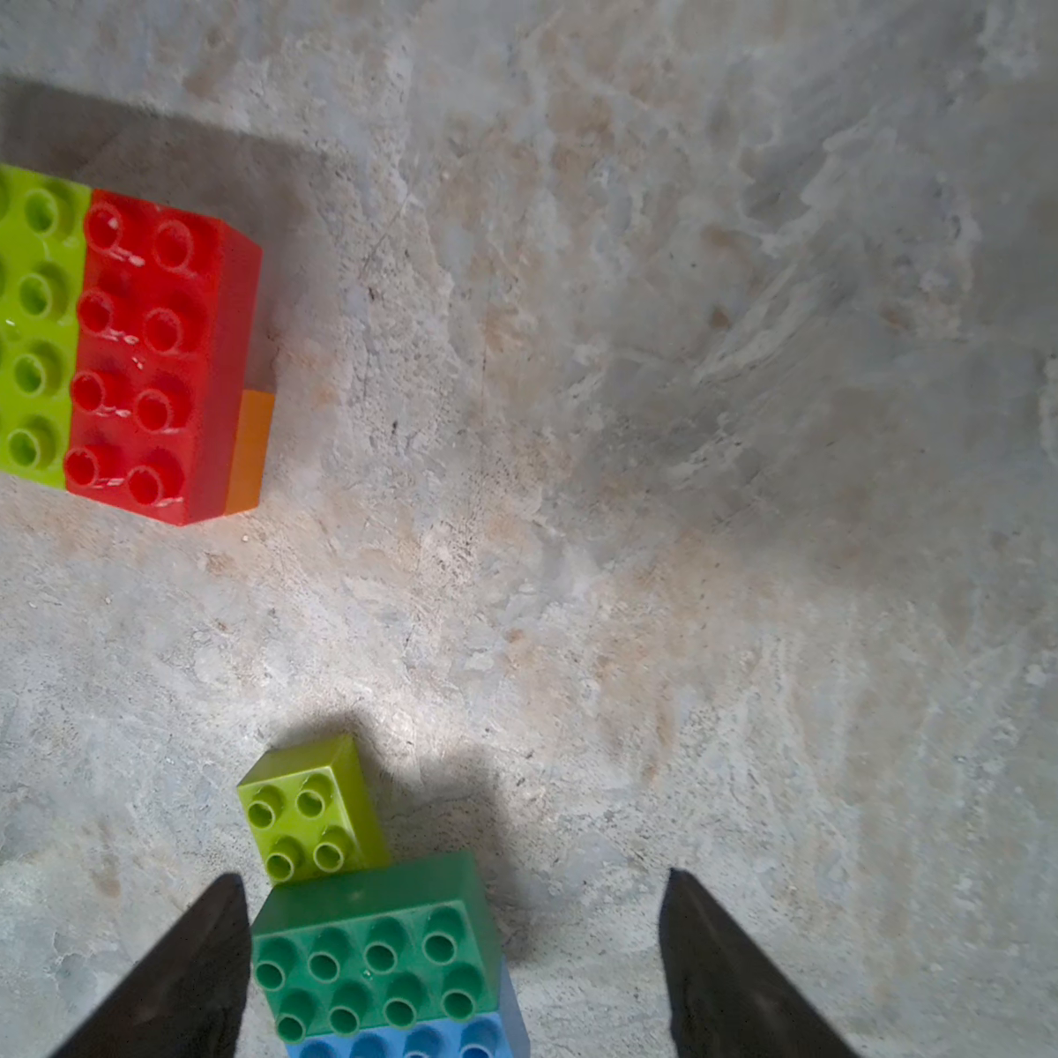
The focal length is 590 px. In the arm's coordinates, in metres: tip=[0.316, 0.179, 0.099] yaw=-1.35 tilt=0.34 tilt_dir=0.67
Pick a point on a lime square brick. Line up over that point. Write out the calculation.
Lime square brick: pixel (309, 813)
Spot straight below the gripper: (493, 690)
Gap right in the image ≈ -0.050 m
Gap up in the image ≈ -0.030 m
Image right, in the arm's axes = (cos(yaw), sin(yaw)) = (cos(-1.35), sin(-1.35)) = (0.219, -0.976)
Image up, in the arm's axes = (-sin(yaw), cos(yaw)) = (0.976, 0.219)
Move = gap right × image right + gap up × image up = -0.050 × (0.219, -0.976) + (-0.030) × (0.976, 0.219) = (-0.040, 0.042) m
New position = tip + move = (0.316, 0.179) + (-0.040, 0.042) = (0.276, 0.221) m
Distance to move = √((-0.040)² + 0.042²) = 0.058 m
Lined up before the move (within 0.02 m)? 0.058 ≥ 0.02, so no
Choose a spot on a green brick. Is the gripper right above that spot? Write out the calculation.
Green brick: pixel (16, 273)
Spot straight below the gripper: (493, 690)
Gap right in the image ≈ -0.109 m
Gap up in the image ≈ 0.103 m
Image right, in the arm's axes = (cos(yaw), sin(yaw)) = (cos(-1.35), sin(-1.35)) = (0.219, -0.976)
Image up, in the arm's axes = (-sin(yaw), cos(yaw)) = (0.976, 0.219)
Move = gap right × image right + gap up × image up = -0.109 × (0.219, -0.976) + 0.103 × (0.976, 0.219) = (0.077, 0.129) m
New position = tip + move = (0.316, 0.179) + (0.077, 0.129) = (0.393, 0.308) m
Distance to move = √(0.077² + 0.129²) = 0.150 m
Lined up (within 0.02 m)? 0.150 ≥ 0.02, so no
